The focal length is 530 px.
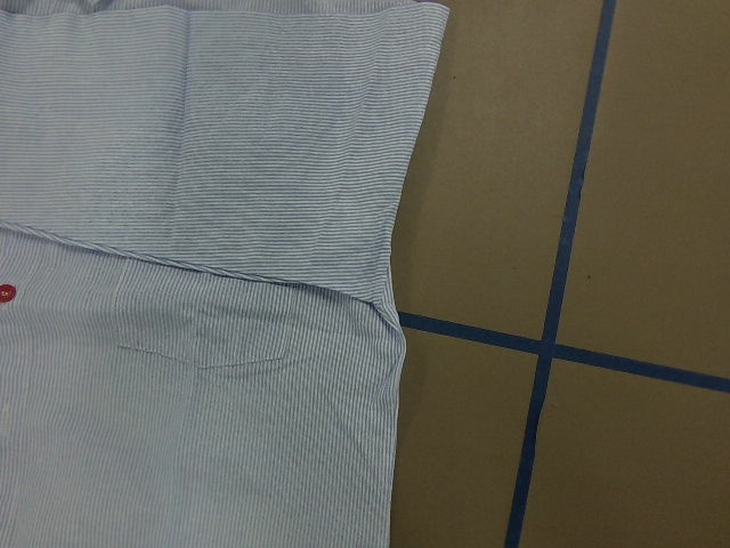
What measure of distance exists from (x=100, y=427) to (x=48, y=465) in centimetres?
4.0

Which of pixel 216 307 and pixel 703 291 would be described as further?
pixel 703 291

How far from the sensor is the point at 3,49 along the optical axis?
364 mm

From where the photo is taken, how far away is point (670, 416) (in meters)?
0.375

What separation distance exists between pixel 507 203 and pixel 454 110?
0.259 feet

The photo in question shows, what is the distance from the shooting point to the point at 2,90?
0.361 meters

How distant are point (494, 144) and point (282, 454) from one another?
266 millimetres

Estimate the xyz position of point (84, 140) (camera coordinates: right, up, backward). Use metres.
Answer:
(-0.195, 0.091, -0.365)

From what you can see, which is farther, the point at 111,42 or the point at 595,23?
the point at 595,23

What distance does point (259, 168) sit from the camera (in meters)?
0.367

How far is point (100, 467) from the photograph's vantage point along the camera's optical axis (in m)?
0.347

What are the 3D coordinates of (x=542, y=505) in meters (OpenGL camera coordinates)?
(0.122, -0.161, -0.365)

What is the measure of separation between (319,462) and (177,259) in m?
0.168

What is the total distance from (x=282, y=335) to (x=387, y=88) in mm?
190

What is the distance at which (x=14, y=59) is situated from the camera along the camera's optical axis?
0.366 m

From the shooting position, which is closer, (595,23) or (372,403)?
(372,403)

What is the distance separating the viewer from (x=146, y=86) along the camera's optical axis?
0.369 meters

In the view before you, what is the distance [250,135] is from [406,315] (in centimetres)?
16.7

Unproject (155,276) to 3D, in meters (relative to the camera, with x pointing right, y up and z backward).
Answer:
(-0.140, -0.003, -0.352)

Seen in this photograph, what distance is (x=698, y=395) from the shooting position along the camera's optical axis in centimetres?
37.7

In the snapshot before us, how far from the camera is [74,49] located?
0.371m
